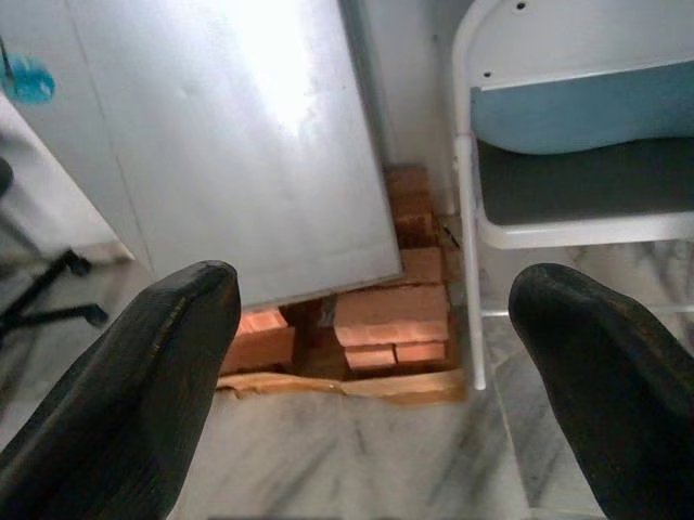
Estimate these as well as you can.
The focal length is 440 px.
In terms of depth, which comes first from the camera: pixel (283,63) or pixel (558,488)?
pixel (283,63)
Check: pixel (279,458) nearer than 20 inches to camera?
nope
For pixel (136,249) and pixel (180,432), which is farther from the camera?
pixel (136,249)
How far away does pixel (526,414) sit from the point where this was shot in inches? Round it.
32 inches
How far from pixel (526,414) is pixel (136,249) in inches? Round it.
30 inches
